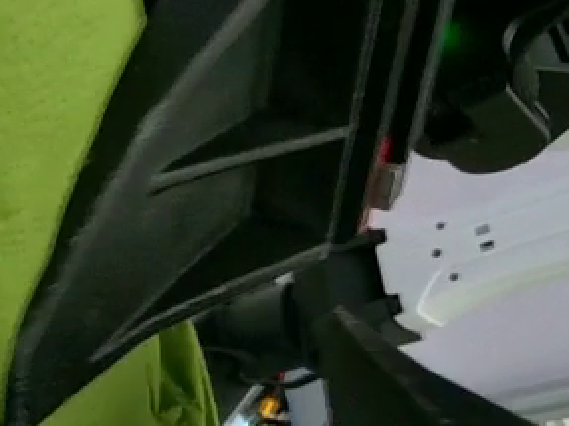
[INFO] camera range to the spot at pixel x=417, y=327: 20 in
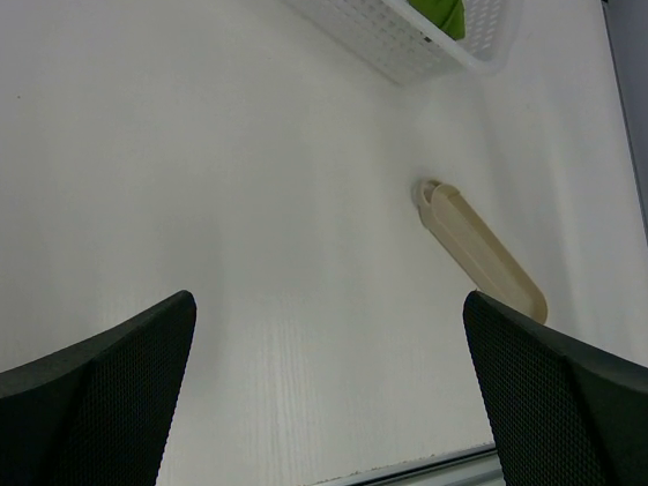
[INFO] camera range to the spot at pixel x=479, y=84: 21 in
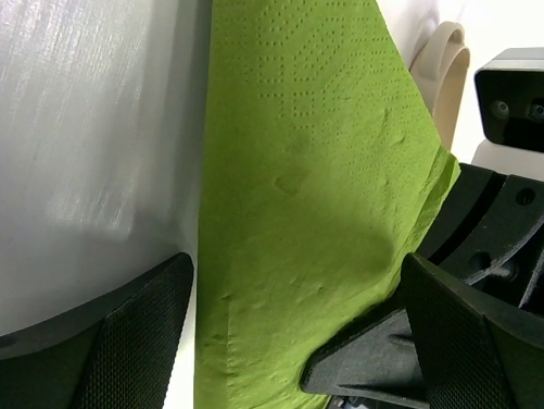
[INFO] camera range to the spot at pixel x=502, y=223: 6 in
